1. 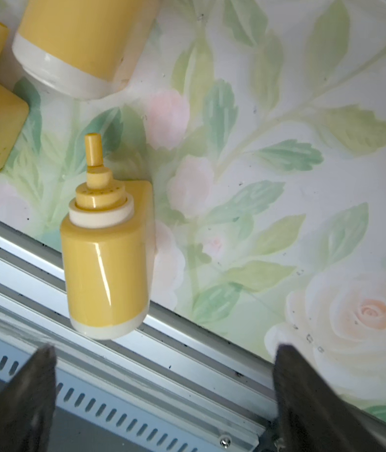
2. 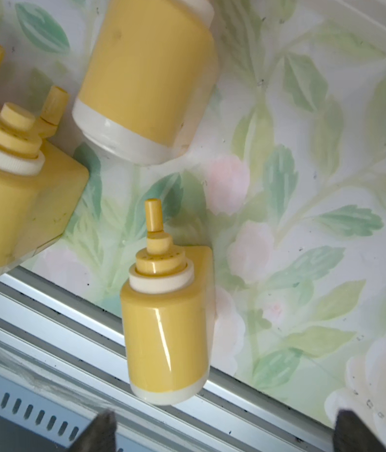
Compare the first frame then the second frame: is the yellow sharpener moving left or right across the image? right
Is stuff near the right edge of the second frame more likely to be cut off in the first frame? no
